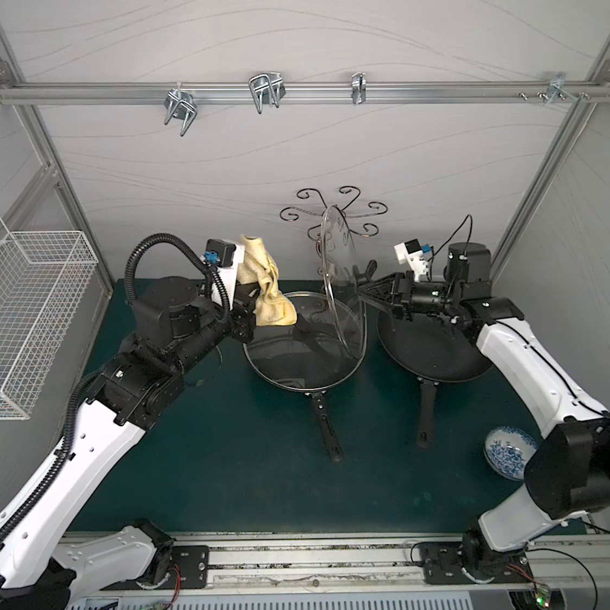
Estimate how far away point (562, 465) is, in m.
0.45
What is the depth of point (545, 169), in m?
0.96
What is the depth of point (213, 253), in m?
0.50
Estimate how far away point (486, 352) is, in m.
0.59
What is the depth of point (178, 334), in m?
0.46
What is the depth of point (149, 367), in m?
0.48
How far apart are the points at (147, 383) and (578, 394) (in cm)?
51.5
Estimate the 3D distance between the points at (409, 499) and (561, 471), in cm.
43.7
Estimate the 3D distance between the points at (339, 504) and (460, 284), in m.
0.51
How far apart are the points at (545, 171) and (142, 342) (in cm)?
101.6
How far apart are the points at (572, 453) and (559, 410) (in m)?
0.05
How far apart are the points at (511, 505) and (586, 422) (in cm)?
20.2
